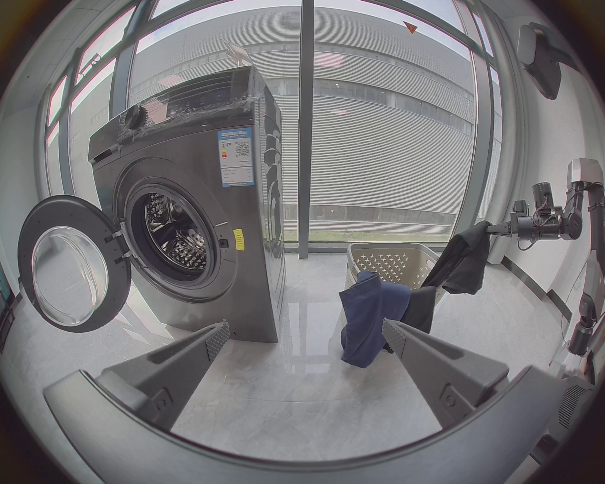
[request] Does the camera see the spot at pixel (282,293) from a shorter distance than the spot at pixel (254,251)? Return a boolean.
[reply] False
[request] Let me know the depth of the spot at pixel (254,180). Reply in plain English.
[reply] Its depth is about 300 millimeters.
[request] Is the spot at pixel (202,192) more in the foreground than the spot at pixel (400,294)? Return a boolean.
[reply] True
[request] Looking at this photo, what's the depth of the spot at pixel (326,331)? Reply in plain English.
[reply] Close to 655 millimeters.
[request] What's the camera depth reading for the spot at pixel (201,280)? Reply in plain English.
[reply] Close to 431 millimeters.
